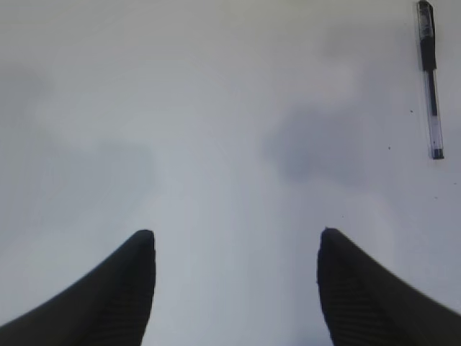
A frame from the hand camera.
Prompt: Determine the vertical component, in the gripper camera image, of the pen at [429, 55]'s offset from the gripper's pointing line. Answer in centimeters. No need to be exact. Return JSON. Positive means up.
Response: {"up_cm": 4}

Prompt: Align with the pen at [429, 55]: left or right? Return JSON.
Response: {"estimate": "right"}

Prompt: From the fingertips, how far forward (along the gripper axis) is the pen at [429, 55]? Answer in centimeters. No need to be exact. Return JSON.
Response: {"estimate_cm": 24}

